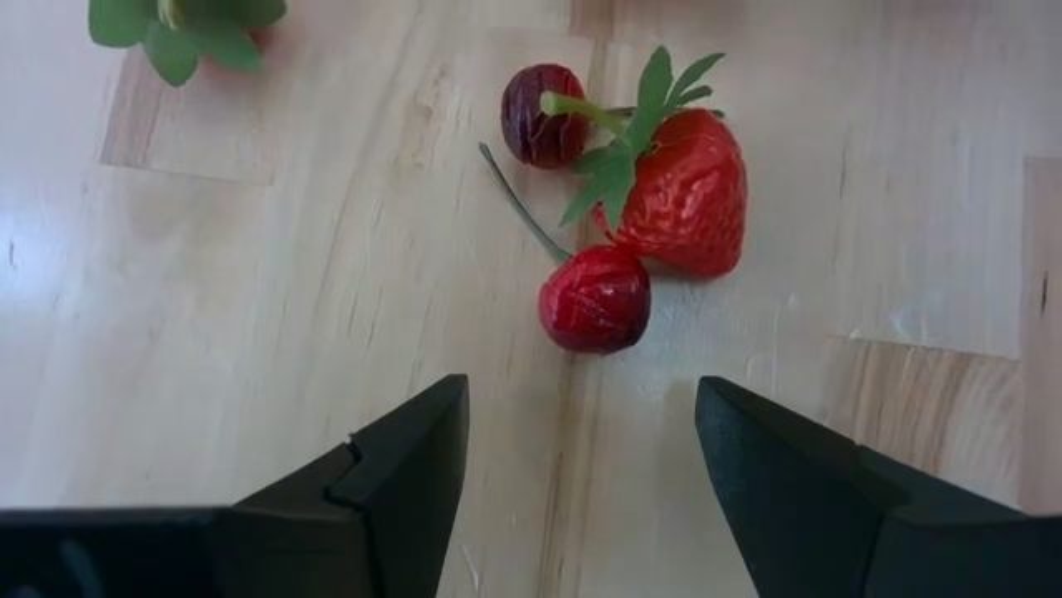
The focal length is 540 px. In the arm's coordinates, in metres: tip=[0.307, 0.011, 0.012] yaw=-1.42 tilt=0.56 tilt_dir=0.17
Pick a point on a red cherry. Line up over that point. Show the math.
Red cherry: at (596, 299)
Going straight down, the gripper lands at: (582, 400)
Offset right in the image ~ 0.003 m
Offset up in the image ~ 0.019 m
Image right, in the arm's axes = (cos(yaw), sin(yaw)) = (cos(-1.42), sin(-1.42)) = (0.150, -0.989)
Image up, in the arm's axes = (-sin(yaw), cos(yaw)) = (0.989, 0.150)
Move = offset right * image right + offset up * image up = 0.003 * (0.150, -0.989) + 0.019 * (0.989, 0.150) = (0.019, 0.000) m
Target = tip + move = (0.307, 0.011) + (0.019, 0.000) = (0.326, 0.011) m
Length of the move = sqrt(0.019**2 + 0.000**2) = 0.019 m
Lined up already (within 0.02 m)? 0.019 < 0.02, so yes
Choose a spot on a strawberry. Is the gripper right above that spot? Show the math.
Strawberry: at (681, 166)
Going straight down, the gripper lands at: (582, 400)
Offset right in the image ~ 0.017 m
Offset up in the image ~ 0.041 m
Image right, in the arm's axes = (cos(yaw), sin(yaw)) = (cos(-1.42), sin(-1.42)) = (0.150, -0.989)
Image up, in the arm's axes = (-sin(yaw), cos(yaw)) = (0.989, 0.150)
Move = offset right * image right + offset up * image up = 0.017 * (0.150, -0.989) + 0.041 * (0.989, 0.150) = (0.043, -0.011) m
Target = tip + move = (0.307, 0.011) + (0.043, -0.011) = (0.350, 0.000) m
Length of the move = sqrt(0.043**2 + (-0.011)**2) = 0.044 m
Lined up (within 0.02 m)? 0.044 >= 0.02, so no
